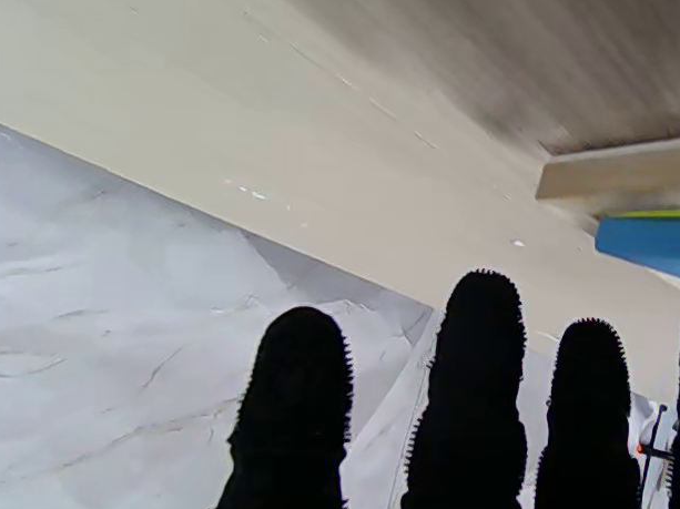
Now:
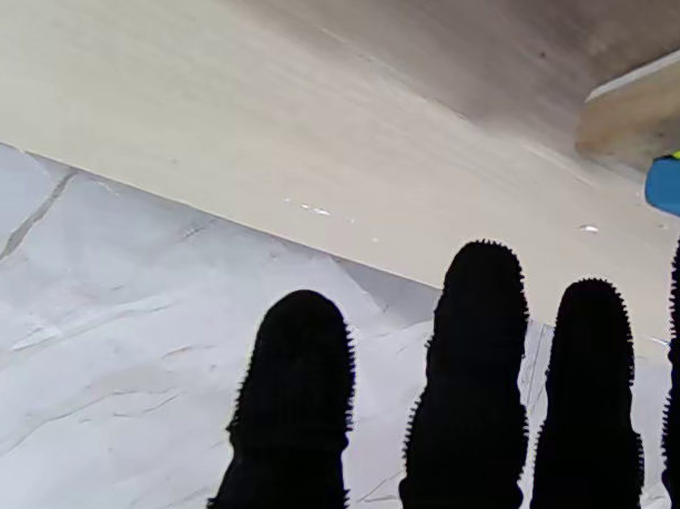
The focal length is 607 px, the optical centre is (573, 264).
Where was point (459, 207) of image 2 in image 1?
[404, 212]
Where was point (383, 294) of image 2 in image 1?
[289, 272]
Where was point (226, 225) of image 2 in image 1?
[135, 190]
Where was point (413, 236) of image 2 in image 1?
[348, 227]
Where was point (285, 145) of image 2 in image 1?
[256, 143]
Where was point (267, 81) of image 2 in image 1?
[270, 100]
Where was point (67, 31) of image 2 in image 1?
[84, 31]
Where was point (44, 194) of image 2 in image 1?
out of view
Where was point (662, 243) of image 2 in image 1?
[578, 261]
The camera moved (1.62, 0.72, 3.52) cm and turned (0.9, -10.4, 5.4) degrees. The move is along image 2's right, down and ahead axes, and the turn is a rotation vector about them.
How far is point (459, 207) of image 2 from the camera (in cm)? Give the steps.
Same point in image 1: (404, 212)
Lens distortion: small
Without the rotation = (404, 212) rotated by (-0.9, 10.4, -5.4) degrees = (515, 234)
Parallax in x = 515 - 459 = 56 px
Pixels from centre = 515 - 573 = -58 px
Depth = (focal length · move right - pixels from centre · move ahead) / parallax = (607 · 1.62 - (-58) · 3.52) / 56 = (983.34 - (-204.16)) / 56 = 1187.5 / 56 = 21.2 cm
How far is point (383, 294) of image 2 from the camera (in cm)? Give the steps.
Same point in image 1: (289, 272)
Lens distortion: small
Without the rotation = (289, 272) rotated by (-0.9, 10.4, -5.4) degrees = (416, 301)
Parallax in x = 416 - 383 = 33 px
Pixels from centre = 416 - 573 = -157 px
Depth = (focal length · move right - pixels from centre · move ahead) / parallax = (607 · 1.62 - (-157) · 3.52) / 33 = (983.34 - (-552.64)) / 33 = 1535.98 / 33 = 46.5 cm
